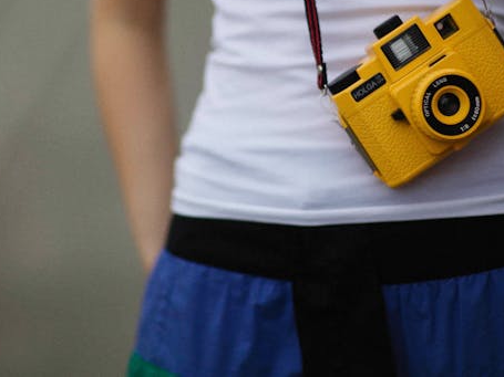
<question>What is the depth value of the lens ring at (453, 119), in centimeters? Roughly is fine. Digits only.</question>
<answer>119</answer>
<question>What is the depth value of the yellow camera, in centimeters? Roughly is fine. Digits only.</question>
<answer>119</answer>
<question>What is the depth value of the black waistband, in centimeters? Roughly is fine. Digits only.</question>
<answer>121</answer>
<question>Measure the width of the lens ring at (453, 119) from the image. Answer in centimeters. Roughly is fine. Digits only.</question>
<answer>5</answer>
